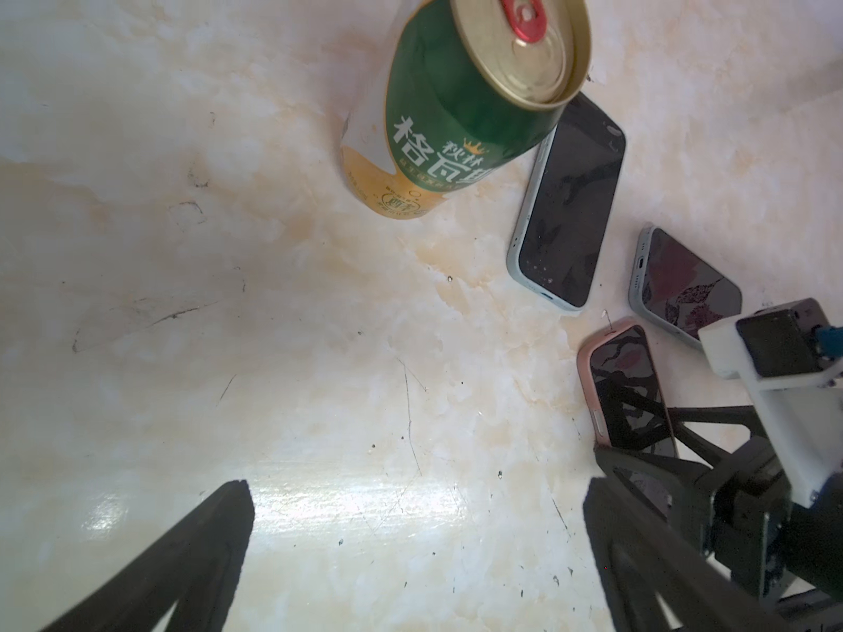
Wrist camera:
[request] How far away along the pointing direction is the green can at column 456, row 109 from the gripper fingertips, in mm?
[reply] 60mm
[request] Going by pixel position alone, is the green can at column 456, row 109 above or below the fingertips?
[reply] above
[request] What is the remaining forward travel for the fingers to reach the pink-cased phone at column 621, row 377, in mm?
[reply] 154mm
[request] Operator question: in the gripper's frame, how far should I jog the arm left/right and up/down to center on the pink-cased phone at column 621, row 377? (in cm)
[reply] right 16.0cm, down 8.3cm
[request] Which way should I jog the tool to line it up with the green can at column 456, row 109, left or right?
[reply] right
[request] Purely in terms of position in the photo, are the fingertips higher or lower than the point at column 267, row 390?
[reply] lower
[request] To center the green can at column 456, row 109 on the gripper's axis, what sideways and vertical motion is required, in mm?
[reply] right 14mm, up 88mm
